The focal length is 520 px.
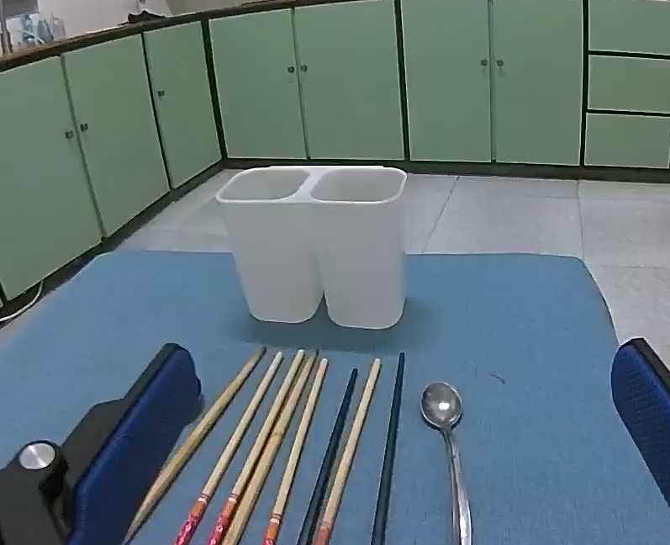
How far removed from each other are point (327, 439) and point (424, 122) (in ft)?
6.152

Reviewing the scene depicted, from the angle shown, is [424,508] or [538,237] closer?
[424,508]

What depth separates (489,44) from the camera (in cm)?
175.4

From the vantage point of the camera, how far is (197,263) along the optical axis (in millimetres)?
577

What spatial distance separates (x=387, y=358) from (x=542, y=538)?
19.3 cm

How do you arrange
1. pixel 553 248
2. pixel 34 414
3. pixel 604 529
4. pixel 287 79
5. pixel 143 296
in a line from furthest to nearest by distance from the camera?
1. pixel 287 79
2. pixel 553 248
3. pixel 143 296
4. pixel 34 414
5. pixel 604 529

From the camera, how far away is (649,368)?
87 mm

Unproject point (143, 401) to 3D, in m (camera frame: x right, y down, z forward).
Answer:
(-0.037, 0.026, 0.094)

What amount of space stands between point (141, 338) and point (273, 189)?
0.188 meters

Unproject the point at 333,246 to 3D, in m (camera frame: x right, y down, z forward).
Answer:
(-0.001, -0.020, 0.403)

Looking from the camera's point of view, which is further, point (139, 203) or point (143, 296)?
point (139, 203)

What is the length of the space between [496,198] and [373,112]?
2.116ft

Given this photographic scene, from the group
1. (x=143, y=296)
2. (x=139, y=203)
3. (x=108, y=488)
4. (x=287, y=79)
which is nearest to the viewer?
(x=108, y=488)

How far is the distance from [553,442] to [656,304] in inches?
42.76

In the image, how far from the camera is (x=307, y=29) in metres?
2.000

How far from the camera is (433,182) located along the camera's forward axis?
2.043m

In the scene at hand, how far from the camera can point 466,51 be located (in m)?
1.804

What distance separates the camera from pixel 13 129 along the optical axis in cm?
135.3

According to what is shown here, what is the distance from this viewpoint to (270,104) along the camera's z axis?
2.251 metres

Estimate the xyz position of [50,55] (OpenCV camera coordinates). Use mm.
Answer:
(-974, -664, 1416)

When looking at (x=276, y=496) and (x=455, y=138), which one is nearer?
(x=276, y=496)

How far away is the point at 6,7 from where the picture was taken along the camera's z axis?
1.641 m

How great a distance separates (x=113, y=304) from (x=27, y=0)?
6.658ft
